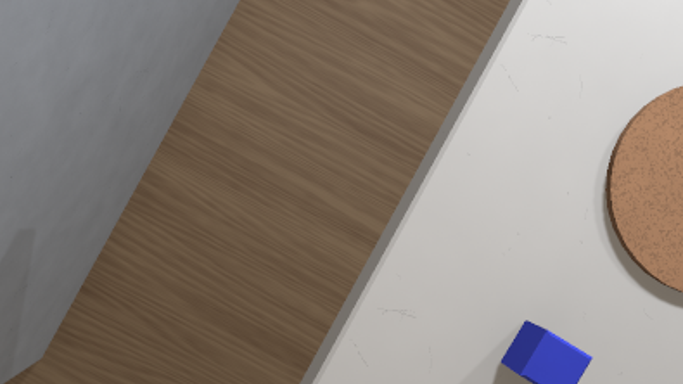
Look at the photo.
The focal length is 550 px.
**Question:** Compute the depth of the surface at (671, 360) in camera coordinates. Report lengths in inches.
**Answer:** Roughly 11.2 in.

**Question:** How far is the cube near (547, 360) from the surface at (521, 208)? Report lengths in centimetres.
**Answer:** About 7.1 cm.

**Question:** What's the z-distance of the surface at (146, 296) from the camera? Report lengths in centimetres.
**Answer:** That's 102.7 cm.

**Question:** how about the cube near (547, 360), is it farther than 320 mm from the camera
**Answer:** No.

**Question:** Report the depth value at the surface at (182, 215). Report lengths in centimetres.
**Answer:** 104.0 cm or so.

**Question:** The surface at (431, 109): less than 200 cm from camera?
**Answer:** Yes.

